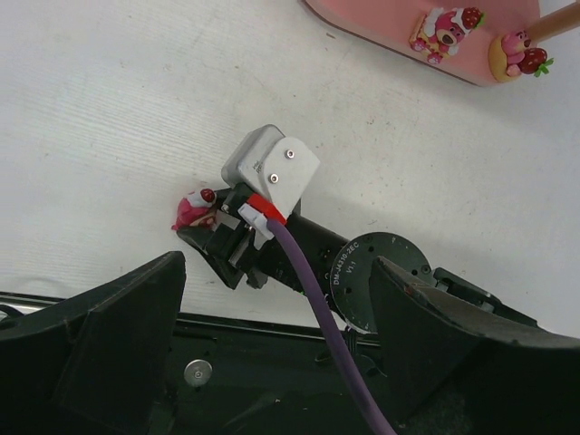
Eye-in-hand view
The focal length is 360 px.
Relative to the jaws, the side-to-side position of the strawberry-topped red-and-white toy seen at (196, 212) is 80 millimeters to the left.
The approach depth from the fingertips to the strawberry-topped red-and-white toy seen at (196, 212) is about 126 millimeters.
